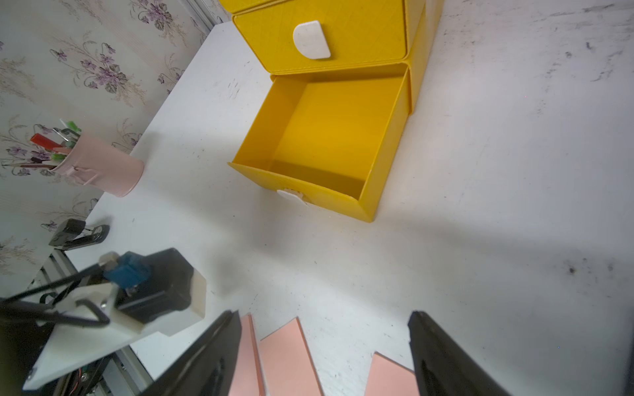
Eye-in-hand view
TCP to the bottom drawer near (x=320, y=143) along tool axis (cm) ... 25.5
